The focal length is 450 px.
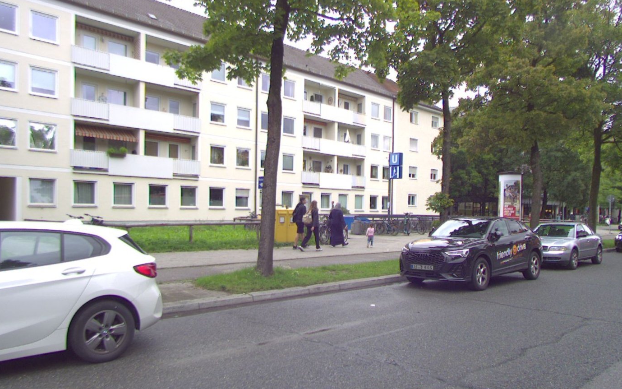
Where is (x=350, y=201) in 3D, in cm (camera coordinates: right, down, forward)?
(371, 69, 4163)

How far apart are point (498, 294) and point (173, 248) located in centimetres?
927

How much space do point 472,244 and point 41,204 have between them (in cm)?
2394

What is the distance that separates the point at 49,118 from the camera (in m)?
25.0

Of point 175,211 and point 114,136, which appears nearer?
point 114,136

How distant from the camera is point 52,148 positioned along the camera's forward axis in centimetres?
2515

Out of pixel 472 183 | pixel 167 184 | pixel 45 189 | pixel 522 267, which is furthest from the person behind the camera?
pixel 472 183

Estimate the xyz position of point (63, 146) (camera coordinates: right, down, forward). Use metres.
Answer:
(-14.01, -2.61, 25.48)

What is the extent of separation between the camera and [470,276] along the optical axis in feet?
30.0

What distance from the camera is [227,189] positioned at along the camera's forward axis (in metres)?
32.7

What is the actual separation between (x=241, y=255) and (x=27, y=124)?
719 inches

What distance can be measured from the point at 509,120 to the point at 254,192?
21.0 metres

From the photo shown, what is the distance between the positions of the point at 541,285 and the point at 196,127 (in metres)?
25.6

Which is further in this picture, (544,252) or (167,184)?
(167,184)

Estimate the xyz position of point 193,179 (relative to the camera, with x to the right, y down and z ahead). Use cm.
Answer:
(-809, -97, 3084)

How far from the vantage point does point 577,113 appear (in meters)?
19.2

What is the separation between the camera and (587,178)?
165 ft

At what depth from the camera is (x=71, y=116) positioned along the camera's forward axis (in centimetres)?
2578

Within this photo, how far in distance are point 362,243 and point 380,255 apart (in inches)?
151

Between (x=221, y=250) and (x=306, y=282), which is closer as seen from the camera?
(x=306, y=282)

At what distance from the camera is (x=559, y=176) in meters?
63.0

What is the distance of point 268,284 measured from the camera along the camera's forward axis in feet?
28.5

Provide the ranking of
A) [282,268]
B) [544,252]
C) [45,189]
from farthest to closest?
[45,189]
[544,252]
[282,268]
